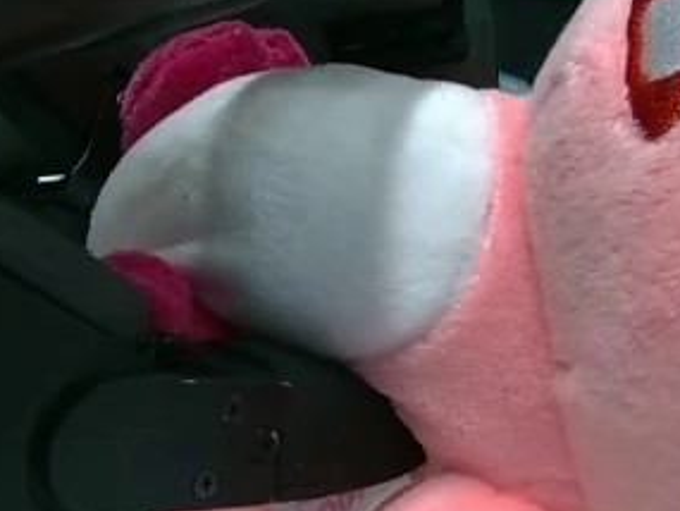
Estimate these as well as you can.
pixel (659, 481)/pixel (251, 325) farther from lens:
pixel (251, 325)
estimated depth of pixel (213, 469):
4 inches
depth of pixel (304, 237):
4 inches
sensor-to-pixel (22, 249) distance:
4 inches
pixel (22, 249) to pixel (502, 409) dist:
2 inches
